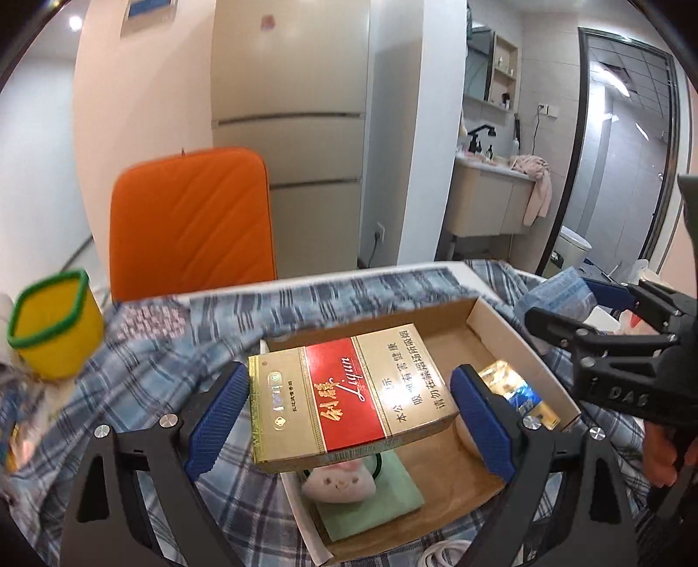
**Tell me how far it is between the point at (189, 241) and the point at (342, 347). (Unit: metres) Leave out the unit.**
0.381

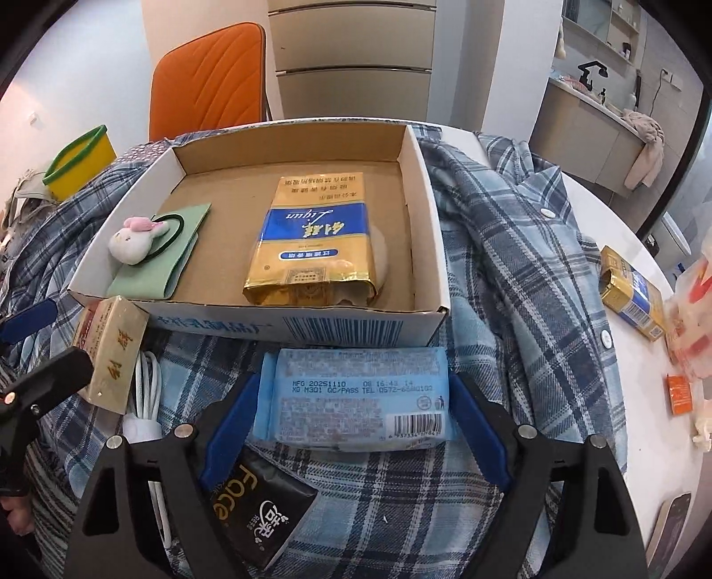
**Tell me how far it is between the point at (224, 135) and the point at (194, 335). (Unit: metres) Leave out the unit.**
0.190

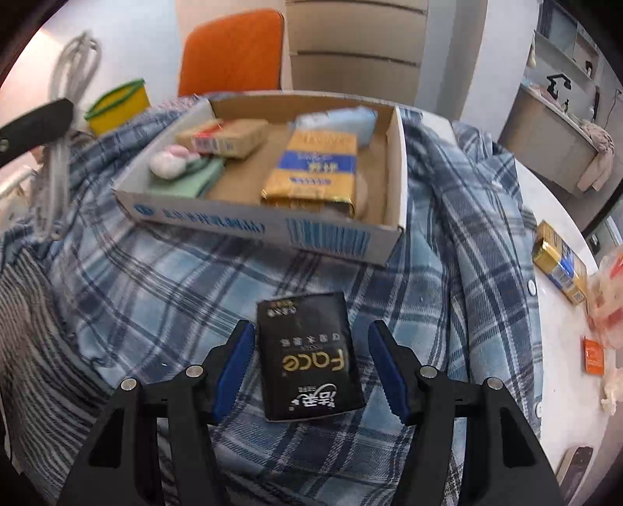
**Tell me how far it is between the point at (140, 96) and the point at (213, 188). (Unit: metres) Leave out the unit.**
0.364

